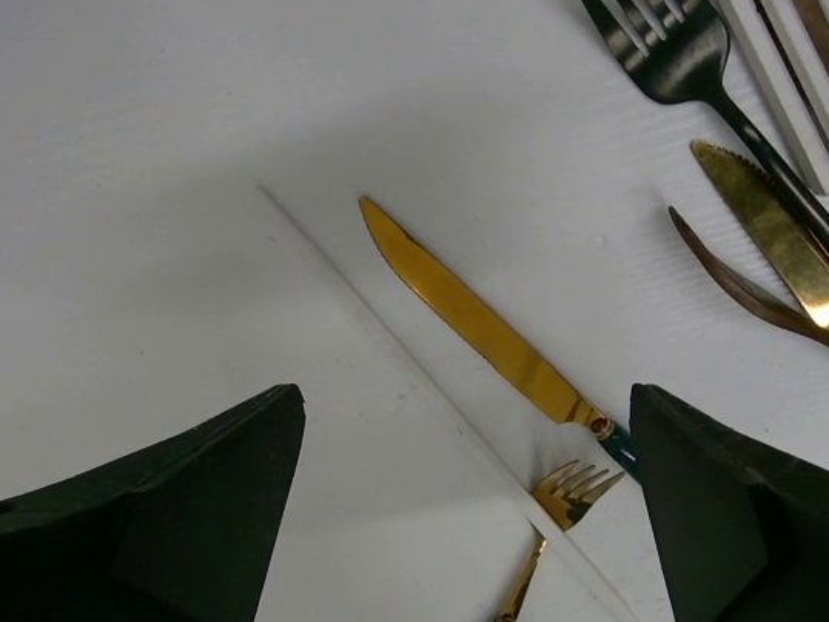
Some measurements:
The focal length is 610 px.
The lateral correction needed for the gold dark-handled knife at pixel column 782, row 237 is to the right.
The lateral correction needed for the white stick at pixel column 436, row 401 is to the left.
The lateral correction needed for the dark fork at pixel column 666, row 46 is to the right.
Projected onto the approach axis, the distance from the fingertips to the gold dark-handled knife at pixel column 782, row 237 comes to 5.7 cm.
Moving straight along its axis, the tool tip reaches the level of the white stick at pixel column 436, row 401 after 3.8 cm.
